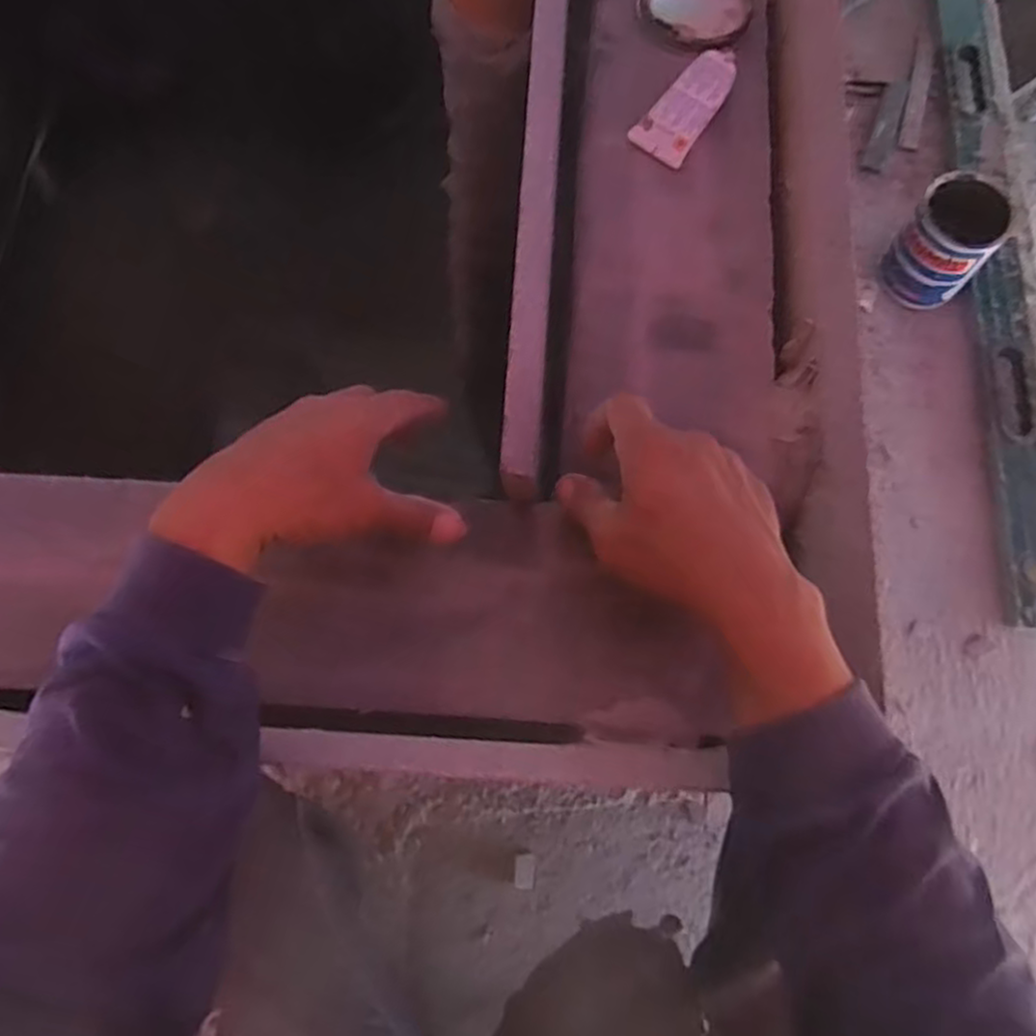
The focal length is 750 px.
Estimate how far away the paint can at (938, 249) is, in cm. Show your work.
Edge pixels: (989, 179), (903, 306)
True size: about 17.7 cm
Size in the image = sqrt((989 - 903)^2 + (306 - 179)^2) = 153 px
Distance = focal length * true size / size in the image = 750 * 17.7 / 153 = 86.8 cm
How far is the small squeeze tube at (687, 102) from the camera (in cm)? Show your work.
Edge pixels: (721, 50), (649, 156)
True size: about 9.4 cm
Size in the image = sqrt((721 - 649)^2 + (156 - 50)^2) = 128 px
Distance = focal length * true size / size in the image = 750 * 9.4 / 128 = 55.1 cm
